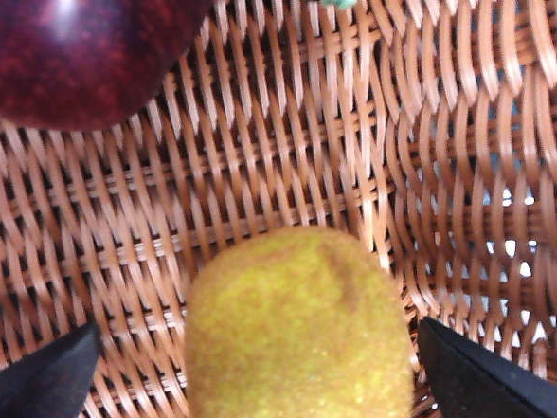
the woven wicker basket near column 330, row 153 side relative to gripper (left/right): Right.
the brownish-orange oval fruit near column 298, row 344 separation from fingertips: 32 mm.
the woven wicker basket near column 330, row 153 offset from the jaw tips along pointing direction: 30 mm.
